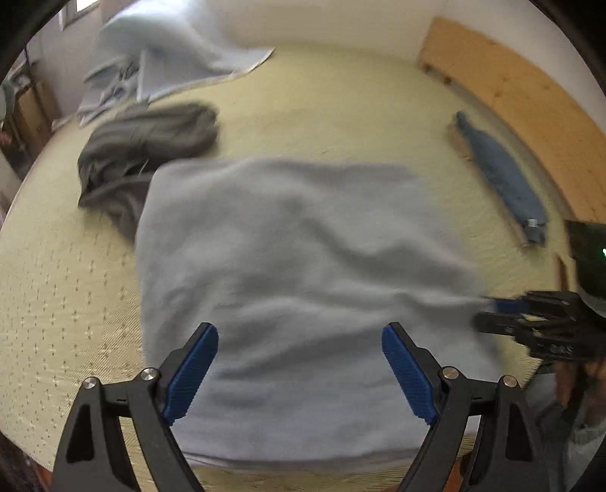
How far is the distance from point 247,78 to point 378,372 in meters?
0.739

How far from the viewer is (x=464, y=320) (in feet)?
0.648

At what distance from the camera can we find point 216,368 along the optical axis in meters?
0.165

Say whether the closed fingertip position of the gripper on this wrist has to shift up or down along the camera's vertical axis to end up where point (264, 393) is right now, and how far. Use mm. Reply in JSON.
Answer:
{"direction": "down", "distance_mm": 72}

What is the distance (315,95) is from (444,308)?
545 mm

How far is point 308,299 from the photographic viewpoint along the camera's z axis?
0.633 feet

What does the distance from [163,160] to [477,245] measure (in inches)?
20.77

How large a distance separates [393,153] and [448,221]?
16.9 centimetres

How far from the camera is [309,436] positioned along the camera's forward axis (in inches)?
6.07

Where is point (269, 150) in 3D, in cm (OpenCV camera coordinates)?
(-4.9, -18.5, 36.1)

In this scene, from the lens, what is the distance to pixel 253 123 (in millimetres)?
396

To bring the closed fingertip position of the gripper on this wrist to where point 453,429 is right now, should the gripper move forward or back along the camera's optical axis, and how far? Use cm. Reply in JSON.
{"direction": "back", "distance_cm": 9.0}

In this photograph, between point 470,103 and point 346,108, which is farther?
point 470,103

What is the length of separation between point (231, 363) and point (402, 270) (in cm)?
17.6

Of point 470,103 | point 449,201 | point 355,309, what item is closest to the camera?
point 355,309

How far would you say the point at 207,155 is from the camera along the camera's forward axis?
347 millimetres

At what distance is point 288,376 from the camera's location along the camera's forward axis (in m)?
0.172

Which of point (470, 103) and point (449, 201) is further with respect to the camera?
point (470, 103)

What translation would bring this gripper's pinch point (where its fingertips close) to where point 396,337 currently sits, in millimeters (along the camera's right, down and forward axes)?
(44, -1, -37)

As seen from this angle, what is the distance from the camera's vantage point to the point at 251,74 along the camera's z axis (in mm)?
533

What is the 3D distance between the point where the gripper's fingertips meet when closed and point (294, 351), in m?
0.058

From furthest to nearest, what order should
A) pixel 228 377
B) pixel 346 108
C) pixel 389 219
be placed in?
1. pixel 346 108
2. pixel 389 219
3. pixel 228 377

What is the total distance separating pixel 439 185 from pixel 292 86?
0.445 metres

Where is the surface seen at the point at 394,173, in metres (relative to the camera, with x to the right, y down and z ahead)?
(0.124, -0.114, 0.273)

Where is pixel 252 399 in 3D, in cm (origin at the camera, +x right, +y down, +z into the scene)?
(-3.7, 11.2, 16.2)

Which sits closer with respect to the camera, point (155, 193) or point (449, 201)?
point (155, 193)

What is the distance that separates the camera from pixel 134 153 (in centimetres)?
26.1
